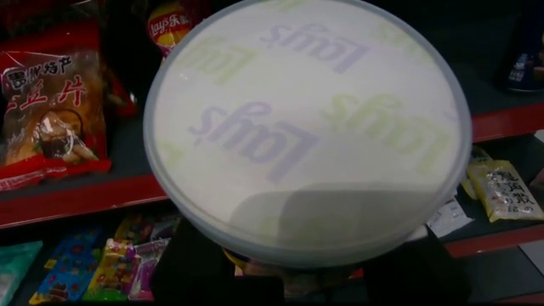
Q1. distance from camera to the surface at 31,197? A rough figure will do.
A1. Roughly 0.40 meters.

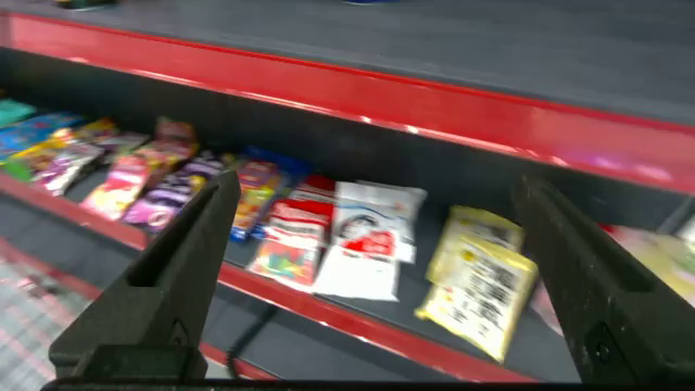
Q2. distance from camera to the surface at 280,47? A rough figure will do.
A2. Roughly 0.32 meters.

